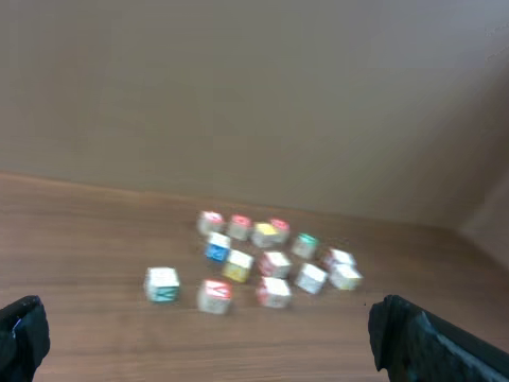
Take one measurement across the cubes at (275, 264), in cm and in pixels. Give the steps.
Physical span ≈ 4.9 cm
Edges: (259, 264), (291, 264)
Apparent span = 291 − 259 = 32 px
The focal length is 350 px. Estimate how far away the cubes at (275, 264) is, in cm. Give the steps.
Depth = focal length × physical span ÷ apparent span = 350 × 4.9 ÷ 32 = 53.6 cm
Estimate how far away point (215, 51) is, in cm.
53.7
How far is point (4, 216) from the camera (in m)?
0.477
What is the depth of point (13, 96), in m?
0.505
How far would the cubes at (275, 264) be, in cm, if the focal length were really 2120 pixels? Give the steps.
Depth = focal length × physical span ÷ apparent span = 2120 × 4.9 ÷ 32 = 324.6 cm
